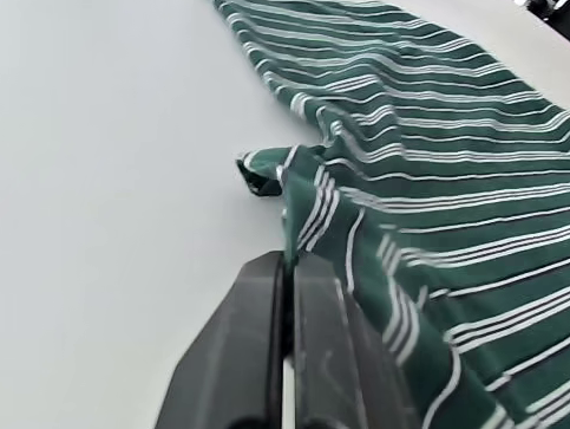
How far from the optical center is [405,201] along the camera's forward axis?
195 millimetres

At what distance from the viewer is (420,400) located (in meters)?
0.111

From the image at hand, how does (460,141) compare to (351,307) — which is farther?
(460,141)

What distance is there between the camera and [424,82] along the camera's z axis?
0.989ft

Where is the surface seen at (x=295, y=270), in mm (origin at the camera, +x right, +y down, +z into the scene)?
(2, 13, 83)

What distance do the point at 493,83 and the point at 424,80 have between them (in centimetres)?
9.5

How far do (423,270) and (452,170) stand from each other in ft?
0.311

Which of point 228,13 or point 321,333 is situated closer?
point 321,333

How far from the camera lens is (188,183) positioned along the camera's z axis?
0.162m

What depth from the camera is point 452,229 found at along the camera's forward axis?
0.641 feet

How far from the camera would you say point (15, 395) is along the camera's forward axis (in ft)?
0.327

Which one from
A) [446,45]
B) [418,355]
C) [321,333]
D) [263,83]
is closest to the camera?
[321,333]

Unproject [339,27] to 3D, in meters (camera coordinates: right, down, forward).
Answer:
(0.047, -0.163, 0.320)

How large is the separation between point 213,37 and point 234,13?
34 mm

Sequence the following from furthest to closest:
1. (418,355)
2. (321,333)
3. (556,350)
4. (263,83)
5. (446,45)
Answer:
1. (446,45)
2. (263,83)
3. (556,350)
4. (418,355)
5. (321,333)

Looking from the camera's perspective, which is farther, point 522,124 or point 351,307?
point 522,124

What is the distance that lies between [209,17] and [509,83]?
0.953 feet

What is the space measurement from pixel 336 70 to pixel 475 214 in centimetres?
13.8

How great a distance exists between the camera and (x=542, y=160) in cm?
28.8

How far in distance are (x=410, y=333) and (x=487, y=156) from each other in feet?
0.627

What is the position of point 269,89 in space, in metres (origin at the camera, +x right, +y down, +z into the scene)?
(-0.010, -0.079, 0.229)

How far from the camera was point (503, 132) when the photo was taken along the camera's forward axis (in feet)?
0.968

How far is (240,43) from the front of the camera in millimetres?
254
